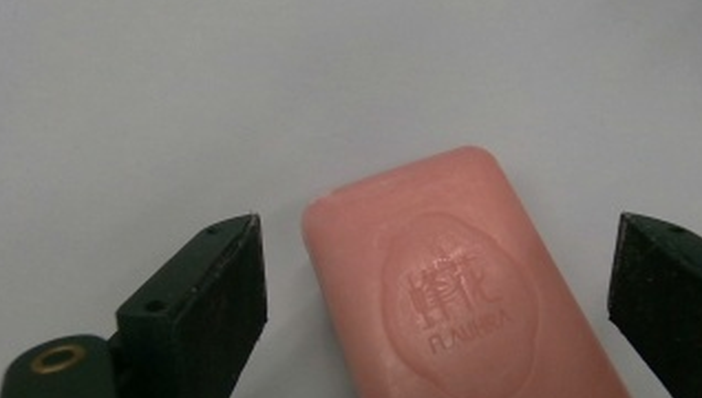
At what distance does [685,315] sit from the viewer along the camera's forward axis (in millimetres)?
72

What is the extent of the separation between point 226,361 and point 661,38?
0.591 feet

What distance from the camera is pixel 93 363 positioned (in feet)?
0.208

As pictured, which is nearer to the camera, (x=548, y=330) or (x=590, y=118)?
(x=548, y=330)

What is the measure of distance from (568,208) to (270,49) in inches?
4.55

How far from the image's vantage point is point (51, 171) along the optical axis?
15.9 cm

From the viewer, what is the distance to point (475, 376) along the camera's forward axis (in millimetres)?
94

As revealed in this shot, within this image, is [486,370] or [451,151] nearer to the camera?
[486,370]

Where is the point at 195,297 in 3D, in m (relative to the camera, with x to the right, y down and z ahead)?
(-0.022, 0.014, 0.070)

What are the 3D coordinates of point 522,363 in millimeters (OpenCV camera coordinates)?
(35, 34, 94)

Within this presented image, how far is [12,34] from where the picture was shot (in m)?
0.188

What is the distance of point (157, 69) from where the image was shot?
6.91 inches

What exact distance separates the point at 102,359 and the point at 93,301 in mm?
84

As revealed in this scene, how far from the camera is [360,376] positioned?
0.325 feet

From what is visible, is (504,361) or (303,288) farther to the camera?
(303,288)

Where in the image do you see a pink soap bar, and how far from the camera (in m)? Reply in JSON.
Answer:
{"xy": [466, 317], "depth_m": 0.100}

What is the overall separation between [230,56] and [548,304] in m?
0.136

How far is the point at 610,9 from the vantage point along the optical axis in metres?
0.174
